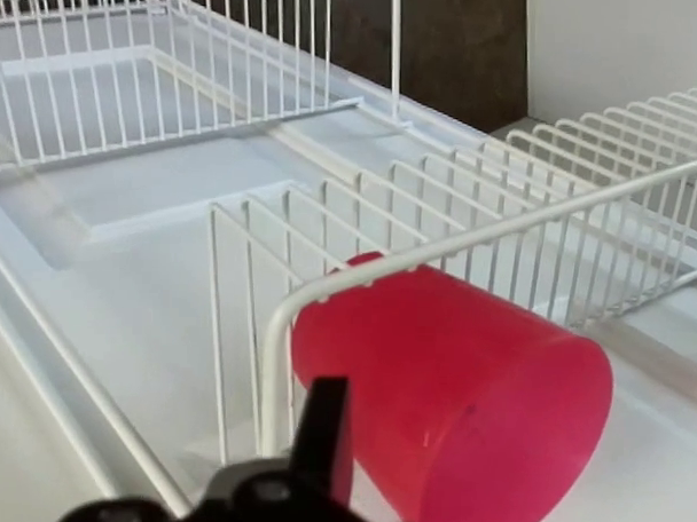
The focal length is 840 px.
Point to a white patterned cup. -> I can't answer that: there isn't a white patterned cup in the photo.
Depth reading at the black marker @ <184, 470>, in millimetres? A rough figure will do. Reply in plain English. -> I'd need a view that shows the black marker, and this one doesn't.
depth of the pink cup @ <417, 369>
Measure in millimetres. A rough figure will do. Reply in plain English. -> The distance between the lens and the pink cup @ <417, 369> is 227 mm.
